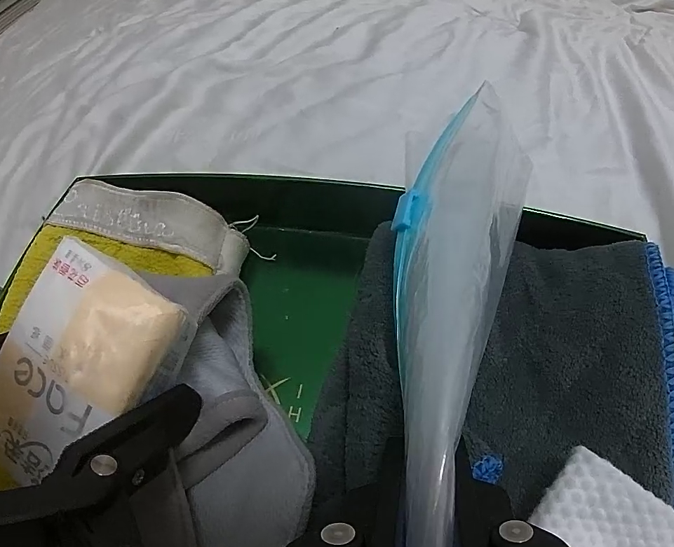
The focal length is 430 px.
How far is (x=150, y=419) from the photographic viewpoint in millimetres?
99

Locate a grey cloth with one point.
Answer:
(247, 434)

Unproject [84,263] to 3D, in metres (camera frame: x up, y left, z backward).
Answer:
(0.006, 0.074, -0.112)

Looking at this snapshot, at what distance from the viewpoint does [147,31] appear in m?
0.37

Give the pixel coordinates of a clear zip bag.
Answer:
(456, 280)

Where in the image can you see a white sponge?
[614,515]

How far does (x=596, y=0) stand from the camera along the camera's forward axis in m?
0.47

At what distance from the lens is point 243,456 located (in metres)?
0.12

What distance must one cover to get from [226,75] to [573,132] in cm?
22.6

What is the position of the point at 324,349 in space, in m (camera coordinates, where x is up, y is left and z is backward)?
(-0.027, 0.005, -0.153)

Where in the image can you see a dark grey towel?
[576, 337]

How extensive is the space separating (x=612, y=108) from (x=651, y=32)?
13.38 inches

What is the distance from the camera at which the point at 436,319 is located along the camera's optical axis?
109mm

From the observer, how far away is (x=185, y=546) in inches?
4.01

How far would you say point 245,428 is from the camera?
4.83 inches

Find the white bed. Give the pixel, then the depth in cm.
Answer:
[344, 43], 29.5 cm

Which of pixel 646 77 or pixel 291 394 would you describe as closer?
pixel 291 394

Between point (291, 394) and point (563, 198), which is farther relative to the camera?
point (563, 198)

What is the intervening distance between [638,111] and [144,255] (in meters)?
0.31

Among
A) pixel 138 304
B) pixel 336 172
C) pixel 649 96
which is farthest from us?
pixel 649 96

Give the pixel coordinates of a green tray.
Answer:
[316, 210]

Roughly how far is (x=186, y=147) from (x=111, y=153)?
2.15 inches

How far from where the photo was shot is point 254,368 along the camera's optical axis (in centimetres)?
15.1
